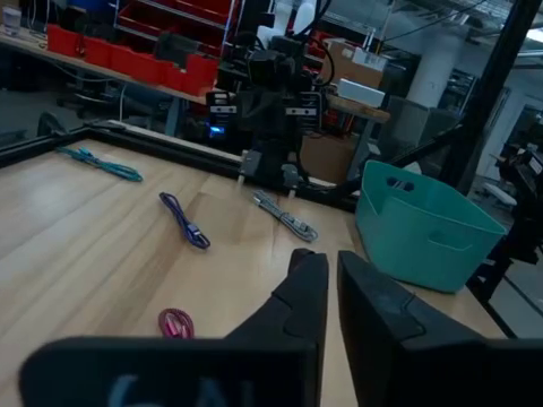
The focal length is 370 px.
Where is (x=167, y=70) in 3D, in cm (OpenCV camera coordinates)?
(-56.5, -73.3, 207.6)

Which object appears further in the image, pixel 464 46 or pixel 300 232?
pixel 464 46

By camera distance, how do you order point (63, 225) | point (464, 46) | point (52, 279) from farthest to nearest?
point (464, 46), point (63, 225), point (52, 279)

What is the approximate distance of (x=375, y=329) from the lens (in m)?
0.070

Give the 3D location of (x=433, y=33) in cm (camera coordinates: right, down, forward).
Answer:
(207.9, -218.0, 451.3)

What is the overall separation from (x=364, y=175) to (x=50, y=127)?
584mm

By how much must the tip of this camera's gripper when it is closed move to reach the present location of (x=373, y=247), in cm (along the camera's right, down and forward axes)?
(13.9, 4.7, 44.6)

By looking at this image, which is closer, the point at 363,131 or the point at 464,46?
the point at 363,131

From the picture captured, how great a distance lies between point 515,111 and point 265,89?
201.22 inches

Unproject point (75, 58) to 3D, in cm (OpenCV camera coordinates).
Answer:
(-106.1, -79.0, 208.4)

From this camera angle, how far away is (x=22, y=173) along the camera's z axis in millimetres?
536

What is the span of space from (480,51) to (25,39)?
15.722 feet

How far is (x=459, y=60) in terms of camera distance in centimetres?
457.9

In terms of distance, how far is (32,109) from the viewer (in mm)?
3666

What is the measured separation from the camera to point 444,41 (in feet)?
14.770

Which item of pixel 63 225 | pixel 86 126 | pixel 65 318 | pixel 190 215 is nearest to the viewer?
pixel 65 318

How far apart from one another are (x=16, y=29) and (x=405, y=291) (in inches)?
115.11

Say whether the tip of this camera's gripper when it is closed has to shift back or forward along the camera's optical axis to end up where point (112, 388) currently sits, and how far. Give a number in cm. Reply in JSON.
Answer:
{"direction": "back", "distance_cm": 7.2}

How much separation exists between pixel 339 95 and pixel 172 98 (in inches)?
41.05

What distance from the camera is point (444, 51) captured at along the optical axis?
4524 mm

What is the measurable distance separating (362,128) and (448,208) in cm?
187.2

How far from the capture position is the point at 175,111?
2368 millimetres

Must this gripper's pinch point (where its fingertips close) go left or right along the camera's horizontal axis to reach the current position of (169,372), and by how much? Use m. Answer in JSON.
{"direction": "left", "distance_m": 0.029}

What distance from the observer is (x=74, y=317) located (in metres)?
0.321

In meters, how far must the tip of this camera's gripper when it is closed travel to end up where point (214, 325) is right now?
0.275

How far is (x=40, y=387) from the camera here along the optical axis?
37mm

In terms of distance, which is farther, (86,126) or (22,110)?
(22,110)
